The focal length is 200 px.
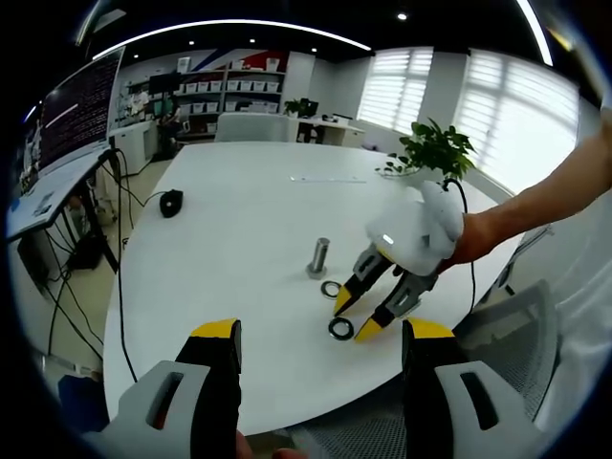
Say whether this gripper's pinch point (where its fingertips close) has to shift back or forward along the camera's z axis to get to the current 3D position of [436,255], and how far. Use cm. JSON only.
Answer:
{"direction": "forward", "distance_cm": 2.9}

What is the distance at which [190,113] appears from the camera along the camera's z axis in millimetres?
2933

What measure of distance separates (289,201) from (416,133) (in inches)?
33.12

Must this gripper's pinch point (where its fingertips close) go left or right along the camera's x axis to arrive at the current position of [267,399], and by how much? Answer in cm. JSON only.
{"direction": "left", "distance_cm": 5.6}

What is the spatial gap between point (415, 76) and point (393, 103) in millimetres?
706

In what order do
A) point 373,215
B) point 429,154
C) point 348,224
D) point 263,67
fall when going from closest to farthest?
point 348,224, point 373,215, point 429,154, point 263,67

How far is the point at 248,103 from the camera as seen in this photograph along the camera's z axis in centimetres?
343.1

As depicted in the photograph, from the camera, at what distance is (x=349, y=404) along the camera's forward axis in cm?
17.0

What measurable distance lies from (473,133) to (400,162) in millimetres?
2134

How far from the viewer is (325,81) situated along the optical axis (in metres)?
4.023

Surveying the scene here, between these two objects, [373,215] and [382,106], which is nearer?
[373,215]

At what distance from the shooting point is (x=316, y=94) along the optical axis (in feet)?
13.539

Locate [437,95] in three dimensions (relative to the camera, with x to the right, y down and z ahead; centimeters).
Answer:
(179.2, -204.9, 206.1)

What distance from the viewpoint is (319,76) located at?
3.889 metres

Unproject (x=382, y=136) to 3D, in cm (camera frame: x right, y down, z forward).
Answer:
(121.6, -177.7, 324.0)

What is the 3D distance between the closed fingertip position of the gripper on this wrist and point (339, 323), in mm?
162

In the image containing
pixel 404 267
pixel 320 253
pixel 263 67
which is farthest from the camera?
pixel 263 67

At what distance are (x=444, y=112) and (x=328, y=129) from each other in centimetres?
197.6

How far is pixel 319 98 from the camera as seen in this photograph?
424.5 centimetres

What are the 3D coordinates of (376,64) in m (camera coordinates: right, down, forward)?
(1.231, -3.466, 2.926)

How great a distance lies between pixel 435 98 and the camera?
211.8 centimetres

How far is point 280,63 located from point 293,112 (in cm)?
190.4

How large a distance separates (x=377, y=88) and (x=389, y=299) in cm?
428.6

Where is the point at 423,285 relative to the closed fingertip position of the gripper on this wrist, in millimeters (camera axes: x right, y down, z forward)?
(110, -4, 74)

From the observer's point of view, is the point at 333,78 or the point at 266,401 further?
the point at 333,78

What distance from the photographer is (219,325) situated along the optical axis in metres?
0.090

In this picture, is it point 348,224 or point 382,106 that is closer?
point 348,224
